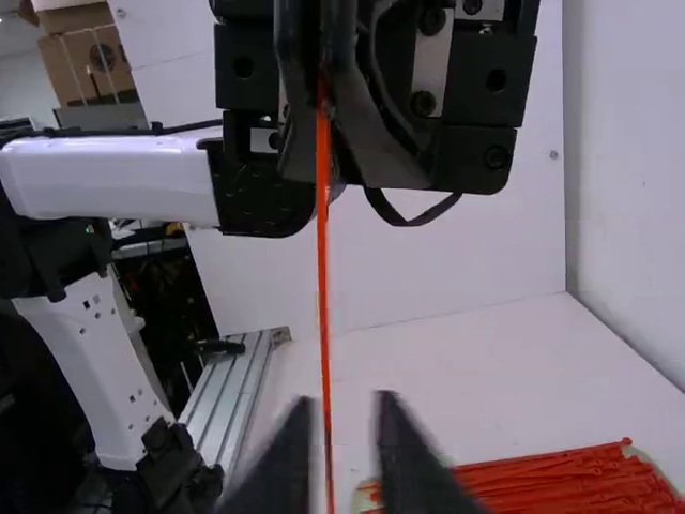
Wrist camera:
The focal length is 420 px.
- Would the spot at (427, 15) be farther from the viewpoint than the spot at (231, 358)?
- no
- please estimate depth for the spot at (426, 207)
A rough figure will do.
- About 0.84 m.
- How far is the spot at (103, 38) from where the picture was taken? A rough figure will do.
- Looks like 2.20 m.
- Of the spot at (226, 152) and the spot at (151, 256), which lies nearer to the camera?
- The spot at (226, 152) is nearer the lens.
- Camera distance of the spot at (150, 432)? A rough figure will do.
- The depth is 0.42 m.
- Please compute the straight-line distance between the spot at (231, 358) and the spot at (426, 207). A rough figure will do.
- Just about 0.50 m.
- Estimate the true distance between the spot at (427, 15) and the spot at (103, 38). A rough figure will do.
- Around 2.70 m, point to point.
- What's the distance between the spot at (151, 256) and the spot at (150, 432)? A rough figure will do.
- The distance is about 1.52 m.
